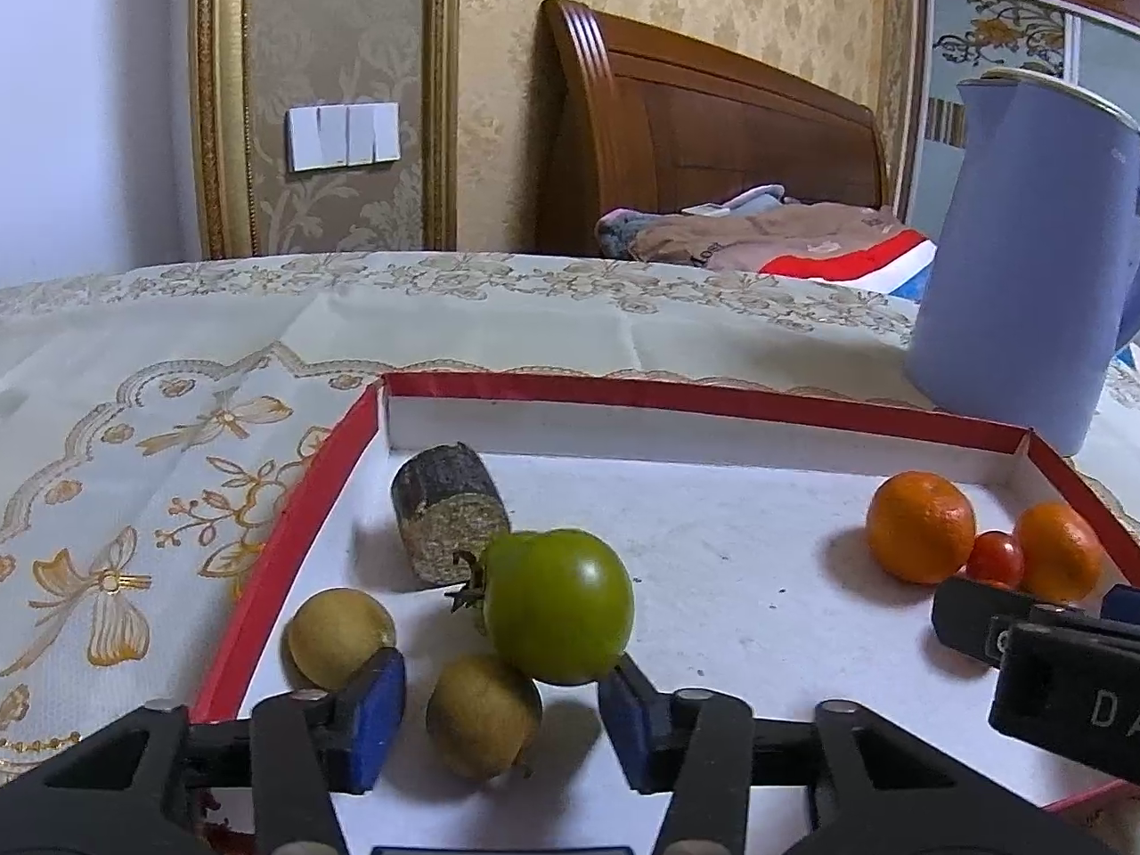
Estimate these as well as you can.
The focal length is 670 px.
Work out whether the wooden headboard located at (669, 120) or the green tomato located at (555, 591) is the more distant one. the wooden headboard
Tell me the distance between the camera and the red-rimmed white tray located at (728, 499). Round it. around 10 inches
